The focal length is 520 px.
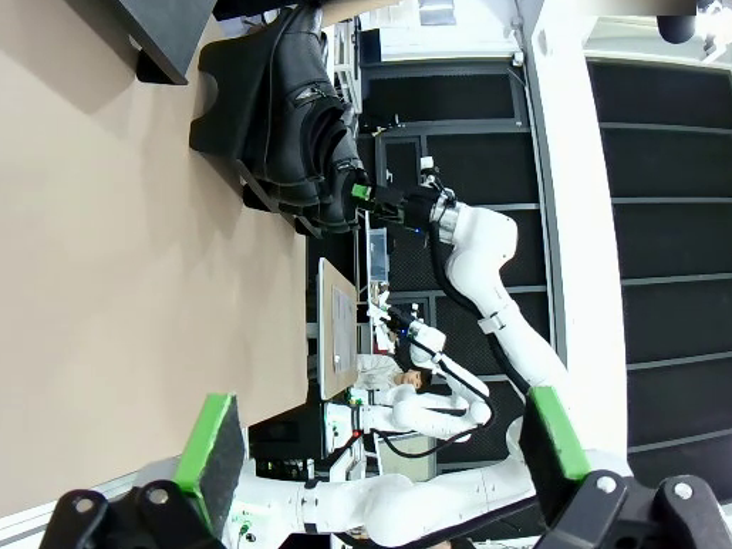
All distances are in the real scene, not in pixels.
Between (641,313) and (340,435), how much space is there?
10.300 feet

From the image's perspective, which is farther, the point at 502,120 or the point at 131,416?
the point at 502,120

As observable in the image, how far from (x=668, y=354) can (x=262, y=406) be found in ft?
13.82

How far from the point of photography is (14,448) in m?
0.28

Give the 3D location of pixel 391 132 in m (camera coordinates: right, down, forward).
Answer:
(0.254, -1.428, 5.072)

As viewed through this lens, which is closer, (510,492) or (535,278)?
(510,492)

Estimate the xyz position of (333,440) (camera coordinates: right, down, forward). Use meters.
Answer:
(-0.146, 0.722, 2.171)

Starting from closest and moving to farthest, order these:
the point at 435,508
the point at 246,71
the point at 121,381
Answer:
the point at 121,381 → the point at 246,71 → the point at 435,508

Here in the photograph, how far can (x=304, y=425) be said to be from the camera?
203.8 centimetres

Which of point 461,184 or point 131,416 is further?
point 461,184

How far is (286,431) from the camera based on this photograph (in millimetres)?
2057

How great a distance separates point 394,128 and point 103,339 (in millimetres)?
4909

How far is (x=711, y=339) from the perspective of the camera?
3889 millimetres

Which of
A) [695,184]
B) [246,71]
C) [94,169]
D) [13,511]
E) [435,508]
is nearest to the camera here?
[13,511]

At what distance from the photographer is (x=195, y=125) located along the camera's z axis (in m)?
0.61

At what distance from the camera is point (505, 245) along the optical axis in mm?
976

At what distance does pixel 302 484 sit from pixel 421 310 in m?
3.81

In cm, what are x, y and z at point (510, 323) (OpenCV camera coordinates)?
(26.4, 9.0, 91.2)

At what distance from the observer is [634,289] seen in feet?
13.45

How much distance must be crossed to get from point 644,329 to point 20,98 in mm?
4637

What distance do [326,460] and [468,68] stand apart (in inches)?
169.59

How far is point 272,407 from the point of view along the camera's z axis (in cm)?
92.5

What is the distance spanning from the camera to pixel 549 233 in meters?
4.46
